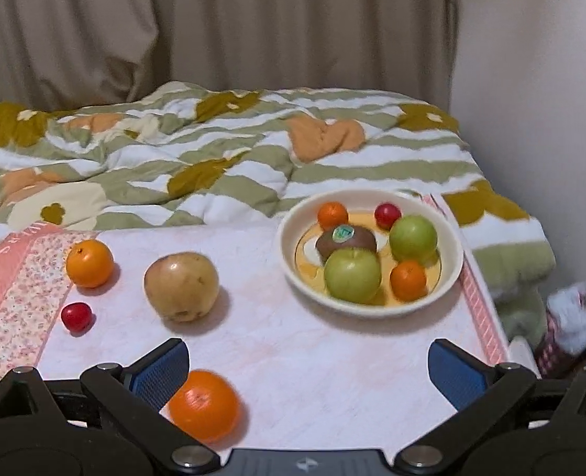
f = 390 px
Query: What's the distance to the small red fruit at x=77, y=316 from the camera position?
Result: 14.2 in
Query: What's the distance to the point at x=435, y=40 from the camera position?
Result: 50.2 in
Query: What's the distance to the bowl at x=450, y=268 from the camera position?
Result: 15.1 in
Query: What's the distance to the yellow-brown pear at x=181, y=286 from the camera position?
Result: 13.4 in
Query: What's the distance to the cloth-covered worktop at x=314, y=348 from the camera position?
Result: 13.8 in
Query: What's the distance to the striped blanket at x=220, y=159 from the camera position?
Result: 38.9 in
